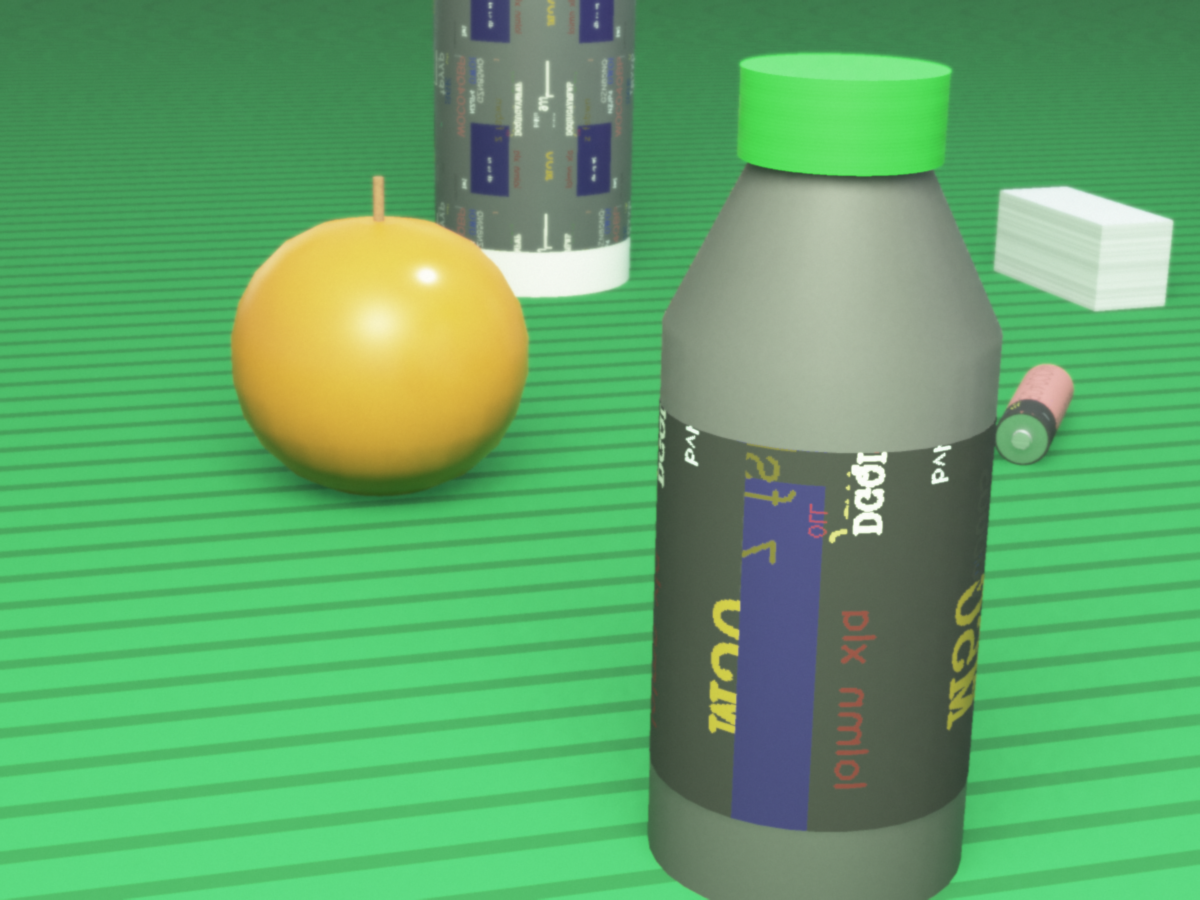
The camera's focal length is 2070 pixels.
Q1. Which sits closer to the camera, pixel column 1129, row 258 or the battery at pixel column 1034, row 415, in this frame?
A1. the battery at pixel column 1034, row 415

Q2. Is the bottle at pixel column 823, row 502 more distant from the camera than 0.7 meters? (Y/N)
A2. N

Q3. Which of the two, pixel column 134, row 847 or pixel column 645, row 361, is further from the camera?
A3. pixel column 645, row 361

